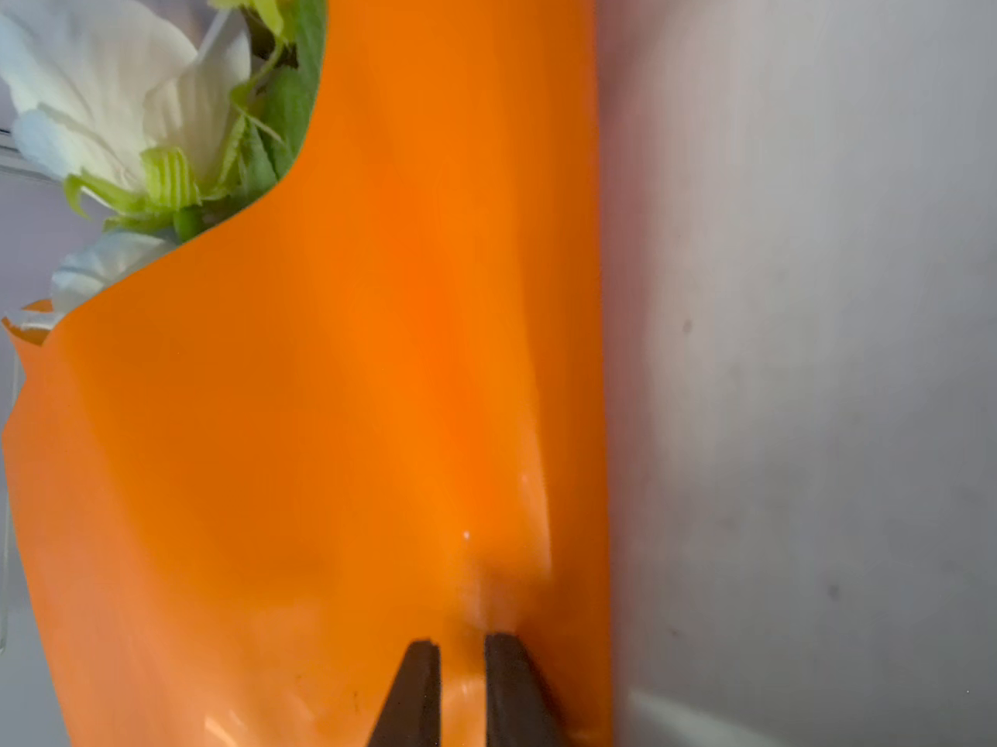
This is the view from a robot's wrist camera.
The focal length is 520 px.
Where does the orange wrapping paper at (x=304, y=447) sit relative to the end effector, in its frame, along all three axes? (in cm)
3.5 centimetres left, 1.6 centimetres up and 4.1 centimetres forward to get there.
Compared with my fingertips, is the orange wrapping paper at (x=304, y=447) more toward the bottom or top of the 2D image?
The orange wrapping paper at (x=304, y=447) is nearer the top of the 2D image than the fingertips.
